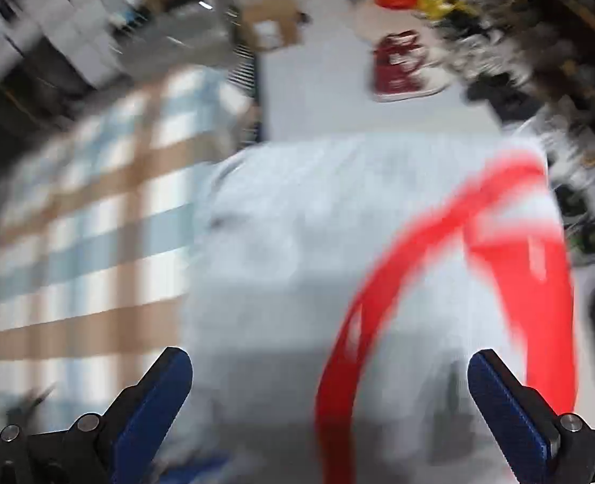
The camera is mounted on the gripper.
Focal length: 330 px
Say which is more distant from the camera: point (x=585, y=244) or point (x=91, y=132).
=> point (x=585, y=244)
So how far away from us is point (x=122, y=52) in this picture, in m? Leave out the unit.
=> 0.953
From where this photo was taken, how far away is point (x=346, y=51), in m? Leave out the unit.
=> 1.042
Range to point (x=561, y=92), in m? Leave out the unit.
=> 0.653
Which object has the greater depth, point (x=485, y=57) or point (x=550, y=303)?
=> point (x=485, y=57)
